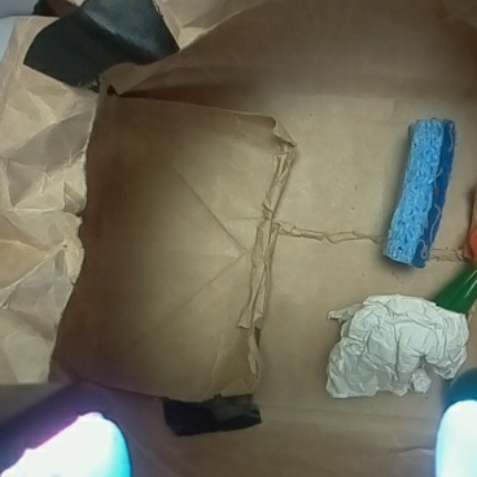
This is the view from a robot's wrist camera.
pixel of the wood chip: Not in this picture.
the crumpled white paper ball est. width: 2.2 inches.
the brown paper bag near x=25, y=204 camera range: 4.6 inches.
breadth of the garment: No garment visible.
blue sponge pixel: x=419, y=191
